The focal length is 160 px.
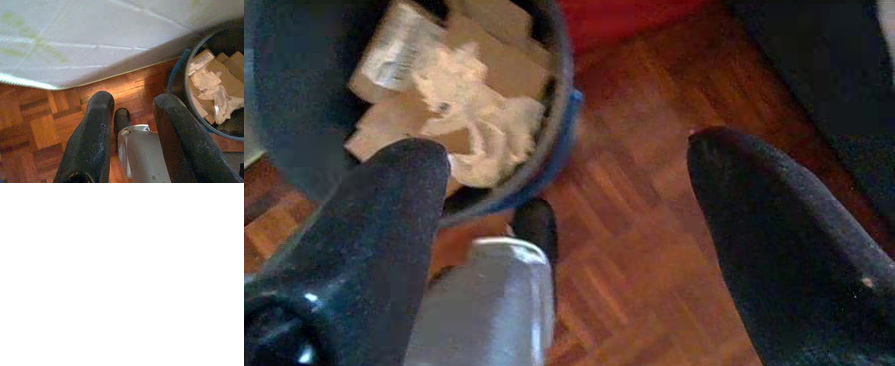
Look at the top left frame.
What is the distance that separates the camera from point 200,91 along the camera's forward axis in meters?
0.510

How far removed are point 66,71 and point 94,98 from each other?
268 mm

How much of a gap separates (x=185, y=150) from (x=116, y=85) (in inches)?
22.24

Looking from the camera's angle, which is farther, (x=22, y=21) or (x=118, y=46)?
(x=118, y=46)

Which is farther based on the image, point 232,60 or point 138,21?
point 232,60

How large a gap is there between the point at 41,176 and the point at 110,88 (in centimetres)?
42.6

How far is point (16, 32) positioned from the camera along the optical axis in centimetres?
15.2

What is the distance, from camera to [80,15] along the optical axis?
0.157 meters

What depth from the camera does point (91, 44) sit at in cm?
22.9

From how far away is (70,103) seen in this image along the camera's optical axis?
60.9cm

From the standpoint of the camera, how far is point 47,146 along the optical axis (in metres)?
0.595

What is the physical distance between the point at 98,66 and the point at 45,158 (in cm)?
45.3

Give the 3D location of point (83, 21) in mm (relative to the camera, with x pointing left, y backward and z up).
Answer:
(43, -168, 76)

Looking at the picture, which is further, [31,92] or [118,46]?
[31,92]

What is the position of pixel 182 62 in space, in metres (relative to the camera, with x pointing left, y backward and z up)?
(-0.163, -0.421, 0.079)

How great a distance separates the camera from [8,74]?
0.252m

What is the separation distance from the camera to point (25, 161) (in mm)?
593

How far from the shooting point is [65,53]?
237 mm

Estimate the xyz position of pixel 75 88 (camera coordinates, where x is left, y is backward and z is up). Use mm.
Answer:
(182, -601, 10)

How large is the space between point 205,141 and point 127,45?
253mm

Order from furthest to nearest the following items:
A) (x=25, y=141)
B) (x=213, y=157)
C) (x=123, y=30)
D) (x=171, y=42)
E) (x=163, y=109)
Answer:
(x=25, y=141), (x=171, y=42), (x=123, y=30), (x=163, y=109), (x=213, y=157)

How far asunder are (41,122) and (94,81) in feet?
0.862

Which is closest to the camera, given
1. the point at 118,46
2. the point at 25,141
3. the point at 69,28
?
the point at 69,28
